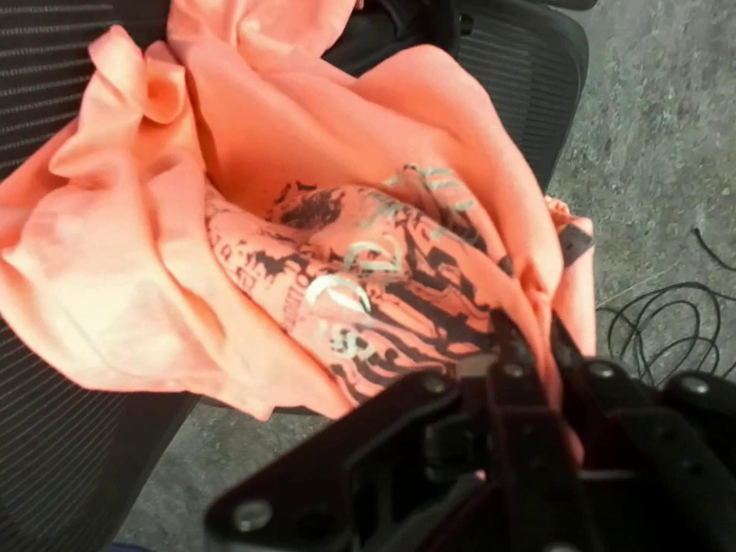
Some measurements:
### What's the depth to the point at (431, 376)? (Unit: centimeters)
approx. 12.1 centimeters

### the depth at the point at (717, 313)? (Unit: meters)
approx. 1.702 meters

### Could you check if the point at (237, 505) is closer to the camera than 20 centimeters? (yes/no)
yes

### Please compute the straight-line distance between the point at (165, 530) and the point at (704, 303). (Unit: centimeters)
approx. 204.9 centimeters

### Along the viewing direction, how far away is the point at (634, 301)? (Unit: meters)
approx. 1.673 meters

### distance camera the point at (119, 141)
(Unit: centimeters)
approx. 18.9 centimeters

